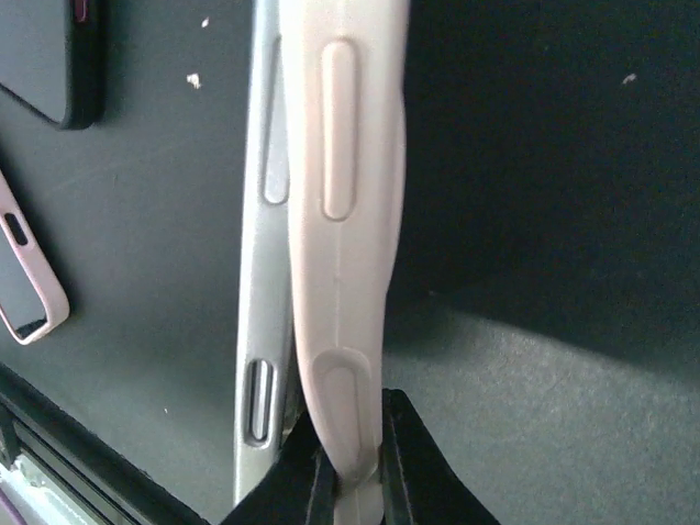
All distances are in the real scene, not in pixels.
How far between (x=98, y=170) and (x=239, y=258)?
0.277 feet

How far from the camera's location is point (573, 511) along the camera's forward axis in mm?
116

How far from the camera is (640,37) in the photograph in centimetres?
8.0

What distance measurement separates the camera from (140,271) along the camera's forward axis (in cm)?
19.0

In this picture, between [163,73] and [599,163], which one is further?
[163,73]

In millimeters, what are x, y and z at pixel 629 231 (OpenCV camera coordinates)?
(58, -7, 90)

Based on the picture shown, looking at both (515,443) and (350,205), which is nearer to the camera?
(350,205)

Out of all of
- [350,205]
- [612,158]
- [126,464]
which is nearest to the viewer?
[350,205]

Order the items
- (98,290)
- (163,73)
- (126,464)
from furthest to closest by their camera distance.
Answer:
(126,464) → (98,290) → (163,73)

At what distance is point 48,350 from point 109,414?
0.213 feet

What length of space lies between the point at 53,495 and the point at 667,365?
1.517 feet

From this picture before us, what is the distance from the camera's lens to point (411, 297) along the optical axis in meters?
0.122

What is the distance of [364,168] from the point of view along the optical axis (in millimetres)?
48

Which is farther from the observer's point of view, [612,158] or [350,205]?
[612,158]

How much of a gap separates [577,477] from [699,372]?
0.137ft

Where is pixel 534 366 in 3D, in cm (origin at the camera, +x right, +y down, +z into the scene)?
(4.7, 2.6, 10.9)

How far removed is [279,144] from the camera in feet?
0.201

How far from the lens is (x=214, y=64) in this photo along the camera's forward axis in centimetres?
13.3

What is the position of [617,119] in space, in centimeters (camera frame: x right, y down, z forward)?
(5.3, -2.8, 8.5)

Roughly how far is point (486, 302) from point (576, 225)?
0.029 metres

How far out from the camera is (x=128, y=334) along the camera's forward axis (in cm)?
21.3

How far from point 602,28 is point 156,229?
16.0 centimetres

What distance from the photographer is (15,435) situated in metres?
0.368
